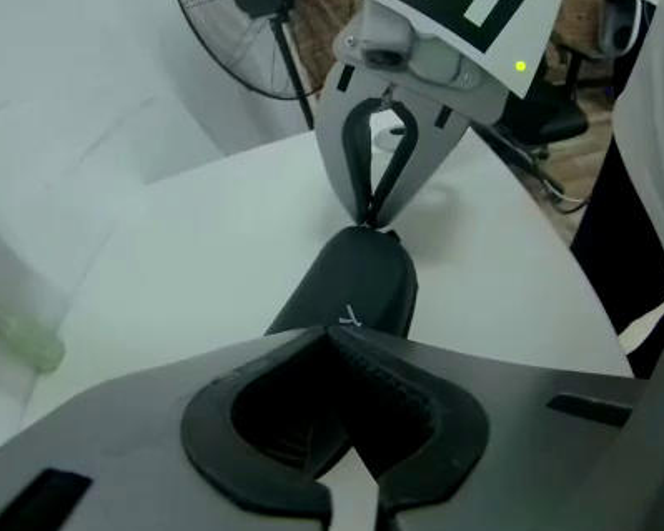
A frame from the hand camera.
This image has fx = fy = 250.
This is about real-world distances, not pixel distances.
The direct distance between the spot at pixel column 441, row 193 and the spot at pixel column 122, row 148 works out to 576 mm.
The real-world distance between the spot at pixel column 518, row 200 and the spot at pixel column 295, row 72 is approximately 951 mm.
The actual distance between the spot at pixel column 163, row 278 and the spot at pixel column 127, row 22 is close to 656 mm.
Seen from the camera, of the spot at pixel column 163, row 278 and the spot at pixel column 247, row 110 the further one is the spot at pixel column 247, row 110.
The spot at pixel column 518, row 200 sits 191 mm from the camera.
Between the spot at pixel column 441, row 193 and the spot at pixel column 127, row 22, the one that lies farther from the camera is the spot at pixel column 127, row 22.
